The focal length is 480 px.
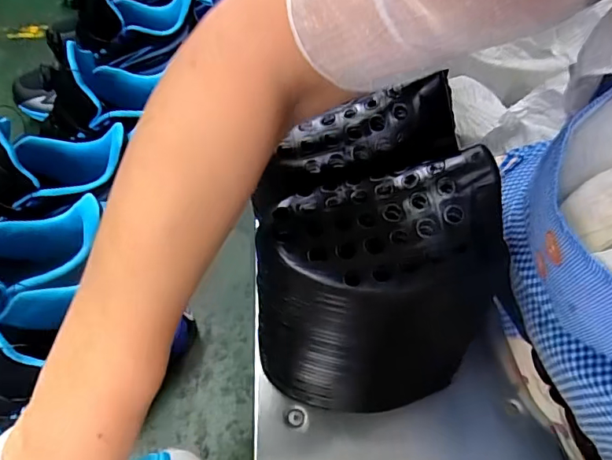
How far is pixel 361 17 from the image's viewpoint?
19.0 centimetres

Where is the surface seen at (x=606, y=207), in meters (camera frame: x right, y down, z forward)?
(0.137, -0.010, 0.220)

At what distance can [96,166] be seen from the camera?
50.3 centimetres

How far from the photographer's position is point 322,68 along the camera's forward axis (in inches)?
8.14

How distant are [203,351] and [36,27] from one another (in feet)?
2.136

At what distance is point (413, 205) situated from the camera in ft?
0.924

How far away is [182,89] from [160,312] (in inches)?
3.98

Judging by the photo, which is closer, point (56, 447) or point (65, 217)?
point (56, 447)

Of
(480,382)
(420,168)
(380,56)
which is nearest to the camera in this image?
(380,56)

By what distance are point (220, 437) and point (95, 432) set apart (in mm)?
212

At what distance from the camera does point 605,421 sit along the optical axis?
285 mm

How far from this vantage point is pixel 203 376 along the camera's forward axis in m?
0.439

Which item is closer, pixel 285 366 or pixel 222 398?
pixel 285 366

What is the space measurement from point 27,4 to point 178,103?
0.781m

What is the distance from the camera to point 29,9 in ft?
2.604

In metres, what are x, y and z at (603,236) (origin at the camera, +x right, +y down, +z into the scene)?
(0.138, 0.003, 0.224)

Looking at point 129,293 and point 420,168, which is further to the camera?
point 420,168

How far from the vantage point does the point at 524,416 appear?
1.260 feet

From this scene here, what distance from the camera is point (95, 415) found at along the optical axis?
0.215 meters

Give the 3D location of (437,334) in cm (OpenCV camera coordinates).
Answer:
(9.2, 7.2, 33.5)

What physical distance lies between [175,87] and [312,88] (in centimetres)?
6.2

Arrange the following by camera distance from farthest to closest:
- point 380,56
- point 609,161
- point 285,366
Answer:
1. point 285,366
2. point 609,161
3. point 380,56

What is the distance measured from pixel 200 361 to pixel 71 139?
26.1cm
